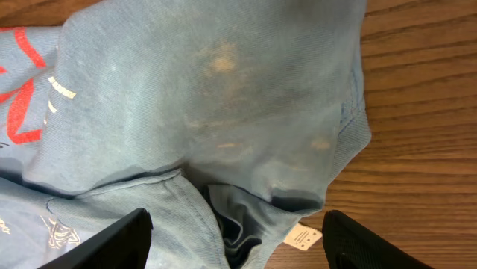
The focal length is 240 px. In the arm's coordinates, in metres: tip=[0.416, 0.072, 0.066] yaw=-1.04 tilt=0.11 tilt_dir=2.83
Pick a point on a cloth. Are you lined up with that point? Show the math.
Cloth: at (182, 113)
Spot straight below the gripper: (245, 139)
Gap right in the image ≈ -0.037 m
Gap up in the image ≈ 0.017 m
Image right, in the arm's axes = (cos(yaw), sin(yaw)) = (cos(-1.04), sin(-1.04)) = (0.506, -0.862)
Image up, in the arm's axes = (-sin(yaw), cos(yaw)) = (0.862, 0.506)
Move = gap right × image right + gap up × image up = -0.037 × (0.506, -0.862) + 0.017 × (0.862, 0.506) = (-0.004, 0.040) m
New position = tip + move = (0.416, 0.072) + (-0.004, 0.040) = (0.412, 0.112) m
Length of the move = √((-0.004)² + 0.040²) = 0.040 m
Lined up (within 0.02 m)? 0.040 ≥ 0.02, so no
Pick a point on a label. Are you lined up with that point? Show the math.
Label: at (303, 235)
Spot straight below the gripper: (245, 139)
Gap right in the image ≈ 0.050 m
Gap up in the image ≈ -0.089 m
Image right, in the arm's axes = (cos(yaw), sin(yaw)) = (cos(-1.04), sin(-1.04)) = (0.506, -0.862)
Image up, in the arm's axes = (-sin(yaw), cos(yaw)) = (0.862, 0.506)
Move = gap right × image right + gap up × image up = 0.050 × (0.506, -0.862) + (-0.089) × (0.862, 0.506) = (-0.051, -0.088) m
New position = tip + move = (0.416, 0.072) + (-0.051, -0.088) = (0.365, -0.016) m
Length of the move = √((-0.051)² + (-0.088)²) = 0.102 m
Lined up (within 0.02 m)? 0.102 ≥ 0.02, so no
